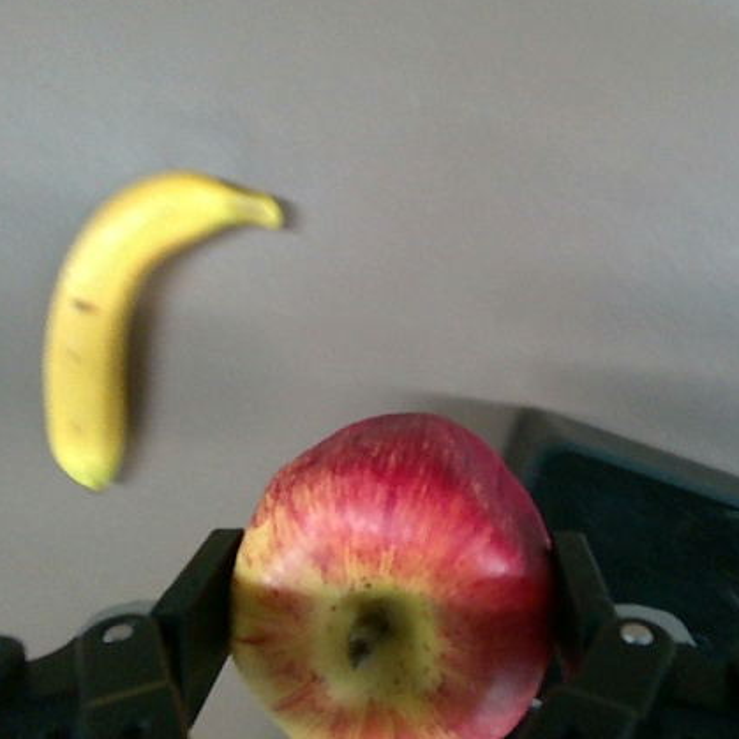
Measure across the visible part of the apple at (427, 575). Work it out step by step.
True size ≈ 6.3 cm
Edge pixels: (233, 575), (551, 575)
Apparent size = 551 - 233 = 318 px
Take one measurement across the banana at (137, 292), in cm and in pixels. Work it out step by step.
True size ≈ 16.1 cm
Edge pixels: (47, 429), (214, 178)
Apparent size = sqrt((214 - 47)^2 + (429 - 178)^2) = 301 px
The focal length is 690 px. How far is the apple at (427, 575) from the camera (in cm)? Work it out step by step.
Distance = focal length * true size / apparent size = 690 * 6.3 / 318 = 13.7 cm
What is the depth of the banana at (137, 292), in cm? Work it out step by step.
Distance = focal length * true size / apparent size = 690 * 16.1 / 301 = 36.9 cm
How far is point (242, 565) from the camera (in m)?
0.134
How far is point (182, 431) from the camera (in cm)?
39.7
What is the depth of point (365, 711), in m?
0.128
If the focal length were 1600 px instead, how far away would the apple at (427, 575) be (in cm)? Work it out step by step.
Distance = focal length * true size / apparent size = 1600 * 6.3 / 318 = 31.7 cm
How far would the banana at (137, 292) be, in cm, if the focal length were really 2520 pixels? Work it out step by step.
Distance = focal length * true size / apparent size = 2520 * 16.1 / 301 = 134.8 cm
